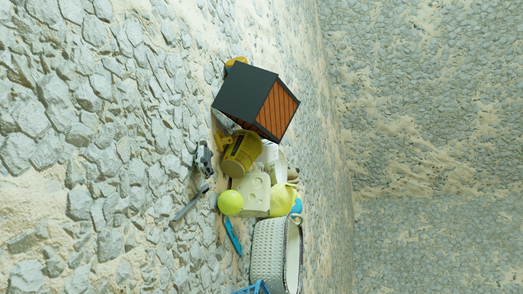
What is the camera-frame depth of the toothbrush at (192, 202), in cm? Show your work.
Edges: (209, 184), (172, 221)
Real span across the view ≈ 11.4 cm
Span in the image = √((209 − 172)² + (221 − 184)²) = 52 px
Focal length ≈ 370 px
Distance = focal length × real span ÷ span in the image = 370 × 11.4 ÷ 52 = 81.1 cm
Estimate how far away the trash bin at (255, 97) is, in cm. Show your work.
Edges: (223, 82), (293, 117)
Real span across the view ≈ 21.1 cm
Span in the image = √((293 − 223)² + (117 − 82)²) = 78 px
Distance = focal length × real span ÷ span in the image = 370 × 21.1 ÷ 78 = 100.1 cm
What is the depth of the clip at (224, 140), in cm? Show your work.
Edges: (217, 130), (230, 144)
Real span across the view ≈ 5.0 cm
Span in the image = √((230 − 217)² + (144 − 130)²) = 19 px
Distance = focal length × real span ÷ span in the image = 370 × 5.0 ÷ 19 = 97.4 cm
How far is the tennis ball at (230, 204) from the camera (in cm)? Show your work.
Edges: (230, 189), (230, 215)
Real span across the view ≈ 6.7 cm
Span in the image = 215 − 189 = 26 px
Distance = focal length × real span ÷ span in the image = 370 × 6.7 ÷ 26 = 95.3 cm
